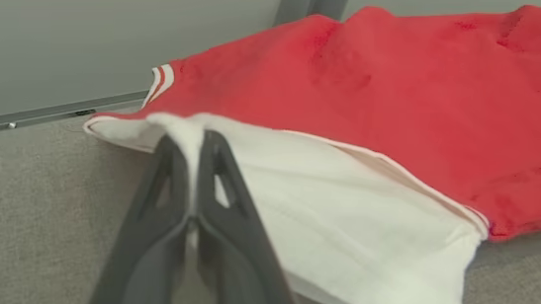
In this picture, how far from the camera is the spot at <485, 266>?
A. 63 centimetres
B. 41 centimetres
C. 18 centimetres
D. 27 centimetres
D.
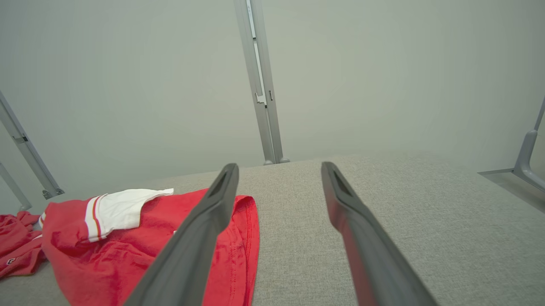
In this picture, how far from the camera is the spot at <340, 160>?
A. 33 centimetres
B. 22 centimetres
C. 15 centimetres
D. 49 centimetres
D.
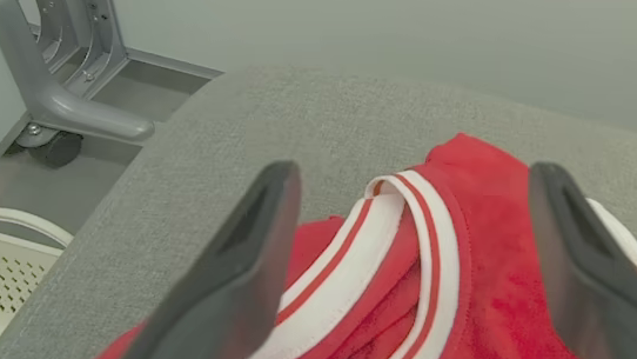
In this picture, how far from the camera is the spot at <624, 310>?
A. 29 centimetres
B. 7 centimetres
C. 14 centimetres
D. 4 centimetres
B.
